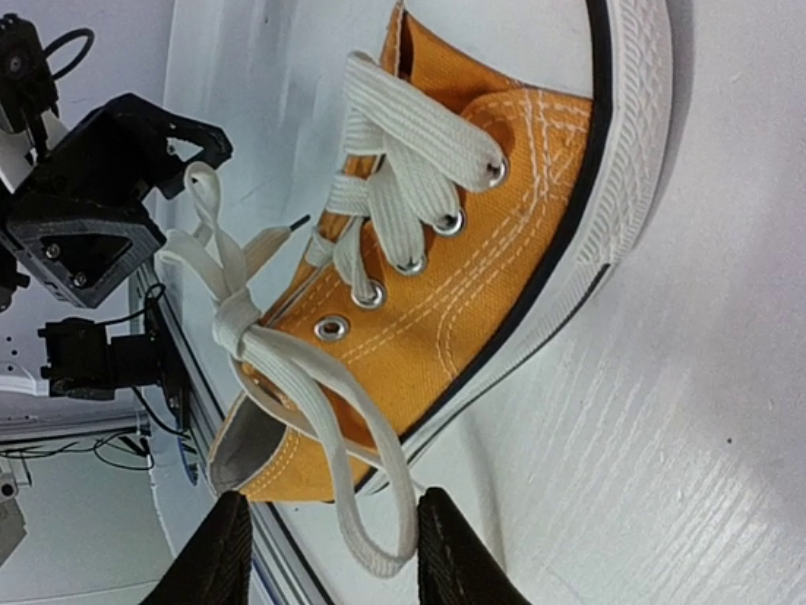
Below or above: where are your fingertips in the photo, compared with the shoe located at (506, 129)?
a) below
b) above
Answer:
a
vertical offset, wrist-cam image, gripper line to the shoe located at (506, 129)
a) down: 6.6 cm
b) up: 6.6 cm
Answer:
b
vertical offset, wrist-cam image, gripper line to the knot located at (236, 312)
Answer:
up: 0.9 cm
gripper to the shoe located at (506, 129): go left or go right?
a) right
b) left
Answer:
a
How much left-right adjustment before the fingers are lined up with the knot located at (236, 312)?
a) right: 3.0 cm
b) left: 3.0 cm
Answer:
b
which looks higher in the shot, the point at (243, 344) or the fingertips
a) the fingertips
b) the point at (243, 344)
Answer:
b
